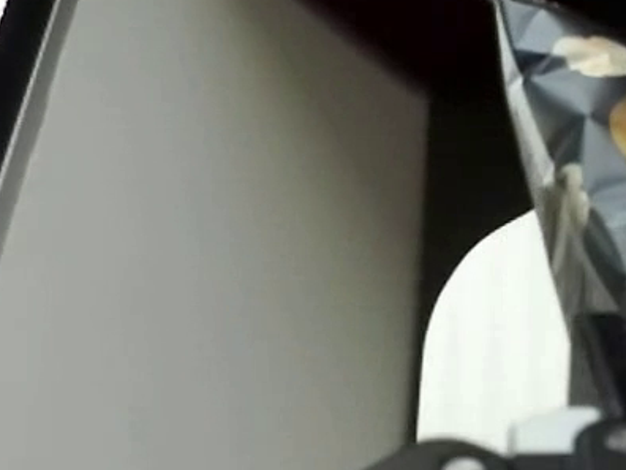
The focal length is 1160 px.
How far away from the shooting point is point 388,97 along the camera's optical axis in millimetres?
1033

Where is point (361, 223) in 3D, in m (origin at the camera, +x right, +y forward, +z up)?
(0.041, 0.949, 0.009)

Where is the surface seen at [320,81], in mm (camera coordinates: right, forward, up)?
(8, 989, 129)

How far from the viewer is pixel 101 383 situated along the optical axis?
0.757m

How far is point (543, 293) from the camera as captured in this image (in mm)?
416

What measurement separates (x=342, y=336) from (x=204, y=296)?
120 mm

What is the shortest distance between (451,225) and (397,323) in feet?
0.304

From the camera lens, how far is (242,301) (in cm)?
84.8

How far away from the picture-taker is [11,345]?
73.1 centimetres

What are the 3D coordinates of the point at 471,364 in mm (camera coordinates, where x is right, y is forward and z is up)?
(61, 435, -49)

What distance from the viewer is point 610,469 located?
0.118 meters

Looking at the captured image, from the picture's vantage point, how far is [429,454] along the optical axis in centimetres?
12.0

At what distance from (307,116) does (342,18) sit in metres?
0.123

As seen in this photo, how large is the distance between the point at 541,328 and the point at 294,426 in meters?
0.444

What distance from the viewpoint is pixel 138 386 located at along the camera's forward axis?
2.529ft

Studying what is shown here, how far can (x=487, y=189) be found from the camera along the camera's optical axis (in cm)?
92.1
